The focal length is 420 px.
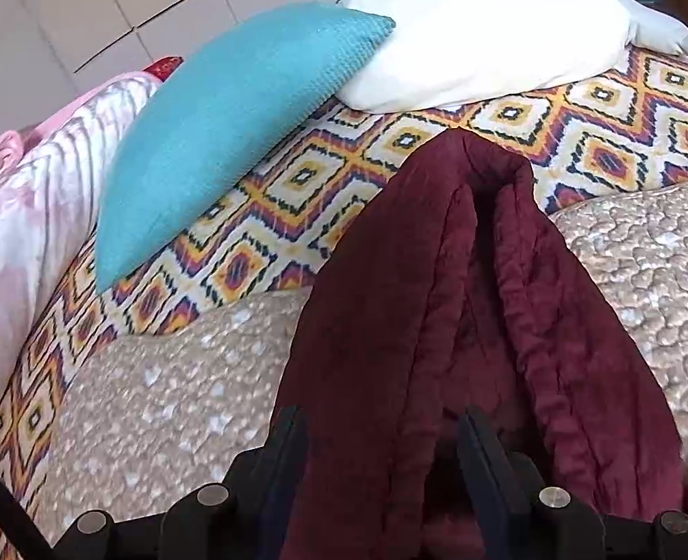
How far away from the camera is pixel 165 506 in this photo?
24.2 centimetres

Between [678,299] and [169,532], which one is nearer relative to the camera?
[169,532]

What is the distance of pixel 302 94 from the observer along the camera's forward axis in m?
0.412

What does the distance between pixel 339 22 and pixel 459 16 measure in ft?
0.412

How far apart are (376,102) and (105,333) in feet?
1.326

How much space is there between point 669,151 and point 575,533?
383 mm

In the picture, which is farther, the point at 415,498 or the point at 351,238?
the point at 351,238

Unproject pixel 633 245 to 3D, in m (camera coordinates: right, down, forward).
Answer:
(0.201, -0.027, 0.244)

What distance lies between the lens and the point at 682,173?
270 mm

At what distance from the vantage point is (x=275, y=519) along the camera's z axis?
0.076 metres

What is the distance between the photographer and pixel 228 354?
31.1 centimetres

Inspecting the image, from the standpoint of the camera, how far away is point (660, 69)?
371mm

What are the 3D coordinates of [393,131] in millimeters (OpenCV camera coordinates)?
(53, -166, 450)

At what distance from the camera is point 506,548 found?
0.061 meters

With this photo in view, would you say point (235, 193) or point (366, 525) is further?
point (235, 193)

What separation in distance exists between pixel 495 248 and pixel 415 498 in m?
0.125

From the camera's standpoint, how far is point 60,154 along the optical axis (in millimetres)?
568

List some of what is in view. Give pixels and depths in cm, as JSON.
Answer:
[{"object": "teal pillow", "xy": [224, 122], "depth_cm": 40.5}, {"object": "white pillow", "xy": [491, 26], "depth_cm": 37.1}]
